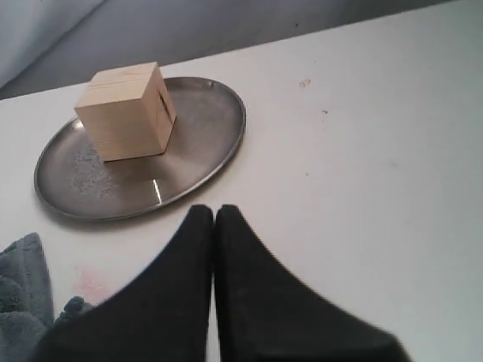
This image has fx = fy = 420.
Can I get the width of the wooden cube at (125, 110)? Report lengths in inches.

Around 5 in.

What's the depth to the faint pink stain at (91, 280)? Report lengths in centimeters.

Around 38 cm.

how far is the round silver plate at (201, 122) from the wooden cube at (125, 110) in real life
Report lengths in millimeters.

Around 104 mm.

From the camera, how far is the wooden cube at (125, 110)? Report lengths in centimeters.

Around 45 cm.

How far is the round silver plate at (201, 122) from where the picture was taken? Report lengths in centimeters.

Around 52 cm.

